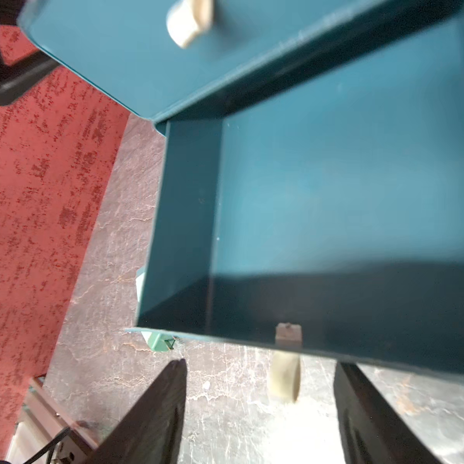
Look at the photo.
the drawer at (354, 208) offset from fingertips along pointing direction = 73 mm
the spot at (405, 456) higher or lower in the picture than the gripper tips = lower
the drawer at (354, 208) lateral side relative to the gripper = right
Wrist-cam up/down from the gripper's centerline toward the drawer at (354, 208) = up
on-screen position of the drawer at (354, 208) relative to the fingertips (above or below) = above
